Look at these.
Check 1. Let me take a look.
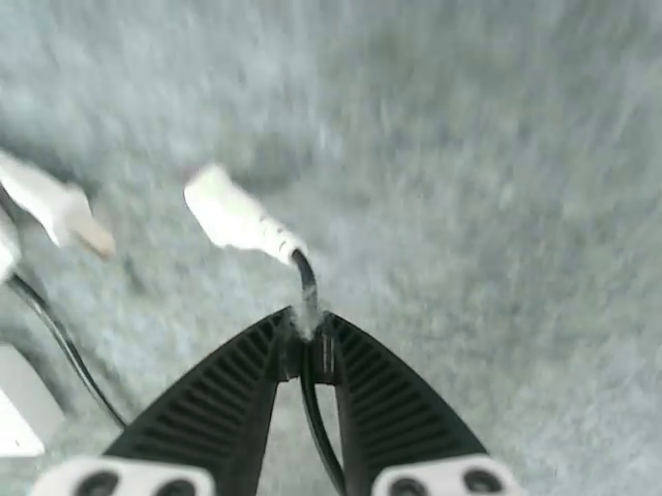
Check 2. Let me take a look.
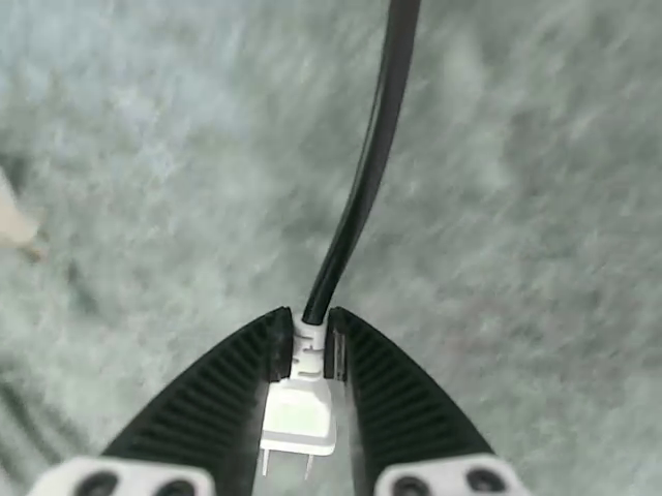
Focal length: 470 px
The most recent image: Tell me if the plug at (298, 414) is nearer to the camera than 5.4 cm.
No.
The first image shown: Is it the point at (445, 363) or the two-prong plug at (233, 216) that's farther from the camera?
The point at (445, 363).
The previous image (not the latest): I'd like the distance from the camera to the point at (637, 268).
16.6 cm.
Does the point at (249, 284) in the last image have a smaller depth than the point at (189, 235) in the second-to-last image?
Yes.
